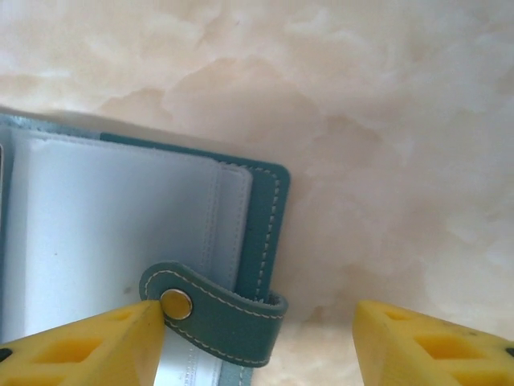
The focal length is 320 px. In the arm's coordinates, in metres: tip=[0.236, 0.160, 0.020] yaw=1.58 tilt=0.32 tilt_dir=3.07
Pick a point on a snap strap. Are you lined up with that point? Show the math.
Snap strap: pixel (213, 309)
Where the gripper would land: (259, 315)
Gap right in the image ≈ -0.013 m
Gap up in the image ≈ 0.003 m
Image right, in the arm's axes = (cos(yaw), sin(yaw)) = (cos(1.58), sin(1.58)) = (-0.009, 1.000)
Image up, in the arm's axes = (-sin(yaw), cos(yaw)) = (-1.000, -0.009)
Move = gap right * image right + gap up * image up = -0.013 * (-0.009, 1.000) + 0.003 * (-1.000, -0.009) = (-0.003, -0.013) m
Goal = tip + move = (0.236, 0.160) + (-0.003, -0.013) = (0.233, 0.147) m
Length of the move = sqrt((-0.003)^2 + (-0.013)^2) = 0.013 m
Lined up (within 0.02 m)? 0.013 < 0.02, so yes
